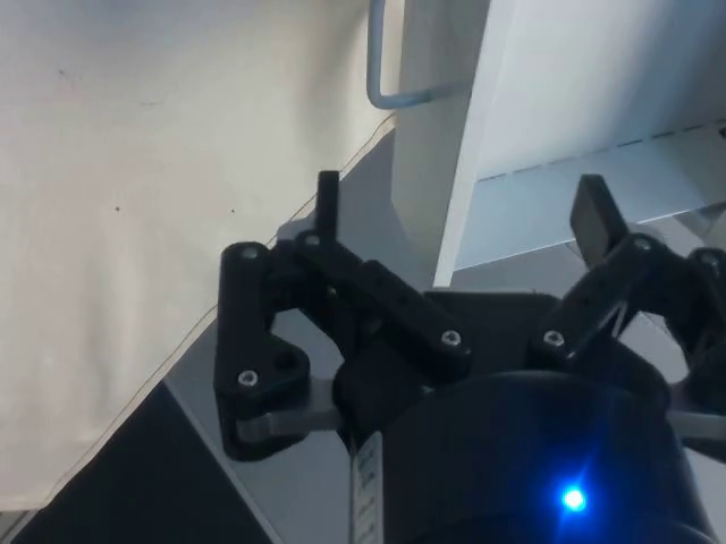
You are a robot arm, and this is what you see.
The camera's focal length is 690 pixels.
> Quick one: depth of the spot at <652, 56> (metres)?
approx. 0.393 metres
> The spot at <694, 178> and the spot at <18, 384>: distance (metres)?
approx. 0.600 metres
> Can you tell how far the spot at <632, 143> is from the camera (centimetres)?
approx. 45.9 centimetres
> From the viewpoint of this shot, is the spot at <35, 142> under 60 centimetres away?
yes
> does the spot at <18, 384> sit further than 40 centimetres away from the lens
yes
